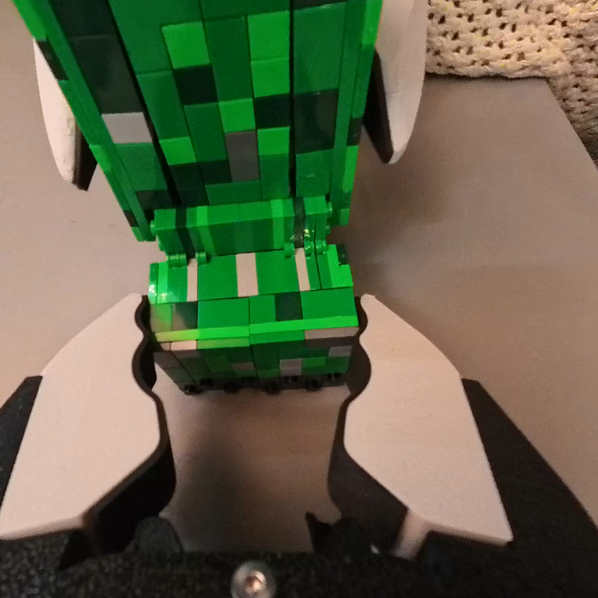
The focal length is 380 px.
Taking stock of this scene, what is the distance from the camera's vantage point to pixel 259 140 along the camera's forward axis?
97 millimetres

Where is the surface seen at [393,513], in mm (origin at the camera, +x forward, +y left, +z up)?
(65, -16, -37)

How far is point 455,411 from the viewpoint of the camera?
8.5 centimetres

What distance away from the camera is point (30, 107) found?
0.766ft

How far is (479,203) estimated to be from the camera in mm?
201

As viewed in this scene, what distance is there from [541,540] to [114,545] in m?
0.070

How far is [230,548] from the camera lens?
0.125 metres

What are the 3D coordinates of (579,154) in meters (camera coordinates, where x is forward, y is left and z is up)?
(0.217, -0.138, 0.071)

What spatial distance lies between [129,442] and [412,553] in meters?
0.054

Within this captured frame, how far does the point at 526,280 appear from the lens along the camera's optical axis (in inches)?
7.12

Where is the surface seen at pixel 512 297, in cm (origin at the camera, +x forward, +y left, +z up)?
(17.7, -8.9, 0.0)

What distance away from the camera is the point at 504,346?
0.543ft

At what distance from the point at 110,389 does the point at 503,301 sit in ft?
0.530

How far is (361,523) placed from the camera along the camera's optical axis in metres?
0.071

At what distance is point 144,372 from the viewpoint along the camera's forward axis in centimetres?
9.2
